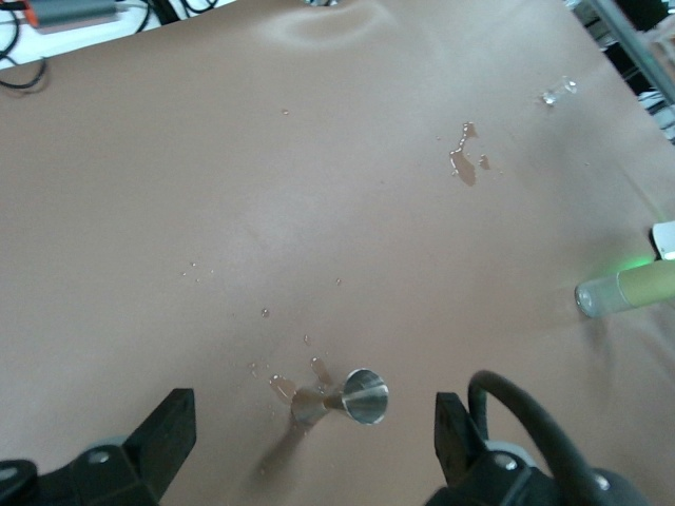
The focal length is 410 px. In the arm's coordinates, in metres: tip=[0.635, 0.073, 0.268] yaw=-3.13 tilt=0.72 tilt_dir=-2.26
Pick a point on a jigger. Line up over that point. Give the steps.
Jigger: at (353, 395)
Where the gripper would land: (187, 436)
Gap right in the picture ~ 0.124 m
Gap up in the picture ~ 0.031 m
Picture right, in the arm's axes = (cos(yaw), sin(yaw)) = (cos(-3.13), sin(-3.13)) = (-1.000, -0.012)
Picture up, in the arm's axes = (-sin(yaw), cos(yaw)) = (0.012, -1.000)
Move = gap right * picture right + gap up * picture up = 0.124 * (-1.000, -0.012) + 0.031 * (0.012, -1.000) = (-0.124, -0.032) m
New position = tip + move = (0.635, 0.073) + (-0.124, -0.032) = (0.511, 0.041) m
Length of the move = sqrt((-0.124)**2 + (-0.032)**2) = 0.128 m
Lined up before the move (within 0.02 m)? 0.128 >= 0.02, so no
